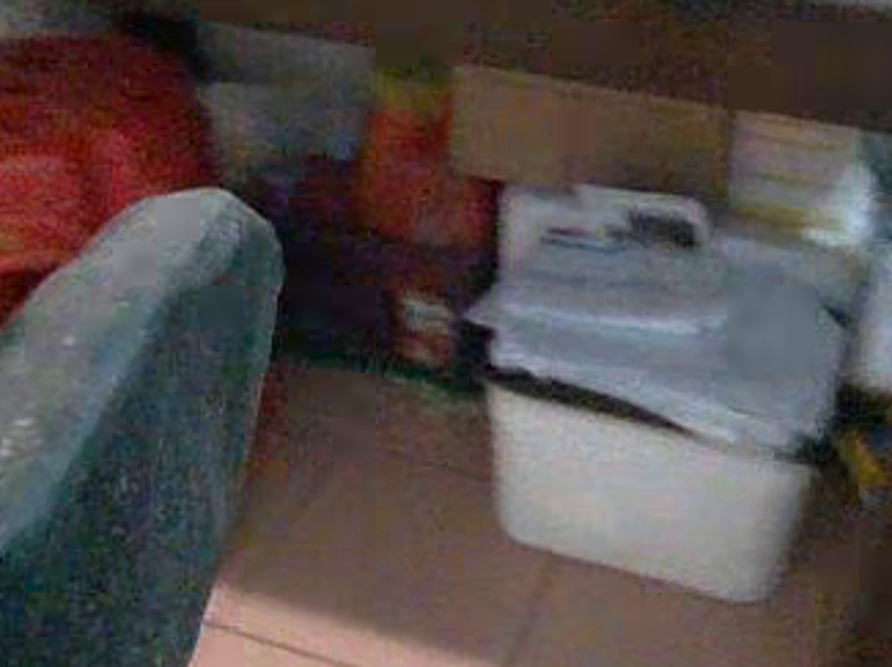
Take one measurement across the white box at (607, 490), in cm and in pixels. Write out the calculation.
Real size ≈ 28.6 cm
Opposite edges: (494, 461), (792, 538)
Size in pixels = √((792 − 494)² + (538 − 461)²) = 308 px
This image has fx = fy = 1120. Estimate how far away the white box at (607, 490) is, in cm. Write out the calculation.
Distance from the camera = focal length × real size / size in pixels = 1120 × 28.6 / 308 = 104.0 cm
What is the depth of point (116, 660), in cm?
6.9
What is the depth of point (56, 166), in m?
0.891
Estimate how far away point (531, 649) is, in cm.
102.3
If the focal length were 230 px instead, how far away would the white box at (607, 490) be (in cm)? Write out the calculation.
Distance from the camera = focal length × real size / size in pixels = 230 × 28.6 / 308 = 21.4 cm
